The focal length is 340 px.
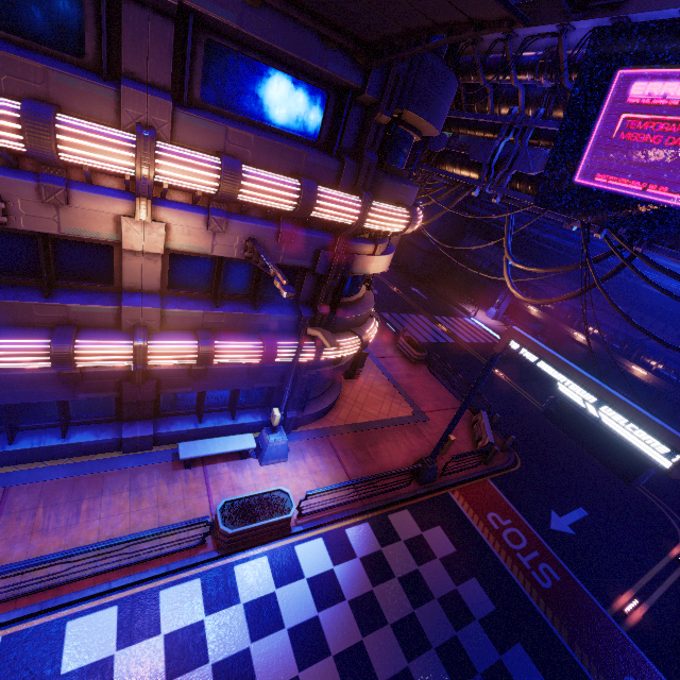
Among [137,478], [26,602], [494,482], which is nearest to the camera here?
[26,602]

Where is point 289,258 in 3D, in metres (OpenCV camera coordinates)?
(-1.48, -2.38, 9.95)

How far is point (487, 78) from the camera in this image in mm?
12883

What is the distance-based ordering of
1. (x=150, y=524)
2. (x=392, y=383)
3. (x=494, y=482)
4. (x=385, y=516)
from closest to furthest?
1. (x=150, y=524)
2. (x=385, y=516)
3. (x=494, y=482)
4. (x=392, y=383)

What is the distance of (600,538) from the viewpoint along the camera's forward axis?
14.5 m

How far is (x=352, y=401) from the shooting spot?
17078 mm

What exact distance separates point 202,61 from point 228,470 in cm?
1136

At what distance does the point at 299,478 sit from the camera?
12281 millimetres

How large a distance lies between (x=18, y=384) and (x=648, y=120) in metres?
16.8

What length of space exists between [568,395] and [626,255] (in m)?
25.6

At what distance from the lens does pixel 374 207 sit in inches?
371

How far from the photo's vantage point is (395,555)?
11.1 m

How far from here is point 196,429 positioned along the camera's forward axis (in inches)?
474

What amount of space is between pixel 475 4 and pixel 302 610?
13.0 m

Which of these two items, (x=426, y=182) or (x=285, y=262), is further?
(x=426, y=182)

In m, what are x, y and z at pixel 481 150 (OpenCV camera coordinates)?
(5.43, -7.26, 13.02)

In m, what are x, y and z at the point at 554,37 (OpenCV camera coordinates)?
(6.60, -9.32, 10.48)

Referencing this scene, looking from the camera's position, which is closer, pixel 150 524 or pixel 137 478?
pixel 150 524

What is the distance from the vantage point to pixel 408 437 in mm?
16016

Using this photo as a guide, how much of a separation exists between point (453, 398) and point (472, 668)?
12.7 m

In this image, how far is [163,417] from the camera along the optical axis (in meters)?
11.8

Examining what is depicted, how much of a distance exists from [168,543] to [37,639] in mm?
2746

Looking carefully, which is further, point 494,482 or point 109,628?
point 494,482
